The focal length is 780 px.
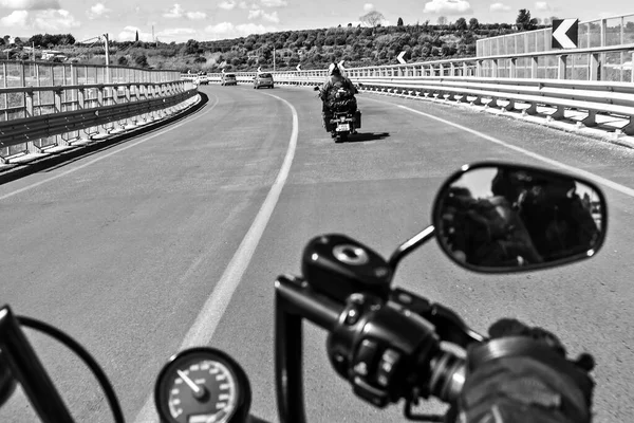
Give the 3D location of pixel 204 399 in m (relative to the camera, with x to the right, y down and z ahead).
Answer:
(-0.27, 0.45, 1.87)

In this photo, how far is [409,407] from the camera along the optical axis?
1.59 metres

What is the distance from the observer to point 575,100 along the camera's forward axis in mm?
15867

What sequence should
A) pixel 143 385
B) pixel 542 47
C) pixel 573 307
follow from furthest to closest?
pixel 542 47
pixel 573 307
pixel 143 385

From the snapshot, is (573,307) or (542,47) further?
(542,47)

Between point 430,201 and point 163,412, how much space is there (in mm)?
7858

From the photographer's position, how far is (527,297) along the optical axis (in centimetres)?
571

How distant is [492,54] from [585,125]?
13.7m

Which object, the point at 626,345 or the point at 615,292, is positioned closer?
the point at 626,345

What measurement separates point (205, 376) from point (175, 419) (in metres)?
0.12

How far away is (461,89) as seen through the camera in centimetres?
2567

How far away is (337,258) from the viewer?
165cm

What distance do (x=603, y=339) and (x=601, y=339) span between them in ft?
0.04

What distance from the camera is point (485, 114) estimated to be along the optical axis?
846 inches

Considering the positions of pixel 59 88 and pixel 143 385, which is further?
pixel 59 88

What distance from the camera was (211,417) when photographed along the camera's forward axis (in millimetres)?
1852

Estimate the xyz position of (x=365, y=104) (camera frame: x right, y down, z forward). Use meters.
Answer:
(1.91, -4.25, 31.09)

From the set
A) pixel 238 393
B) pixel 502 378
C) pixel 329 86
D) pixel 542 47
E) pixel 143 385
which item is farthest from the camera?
pixel 542 47

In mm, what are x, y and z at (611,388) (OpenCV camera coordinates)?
(1507, 906, 4016)

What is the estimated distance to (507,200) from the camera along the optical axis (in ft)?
5.53

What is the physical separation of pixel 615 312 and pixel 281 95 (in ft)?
138

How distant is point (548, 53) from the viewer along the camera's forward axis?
17375mm

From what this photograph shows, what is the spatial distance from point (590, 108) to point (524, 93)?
15.6 ft
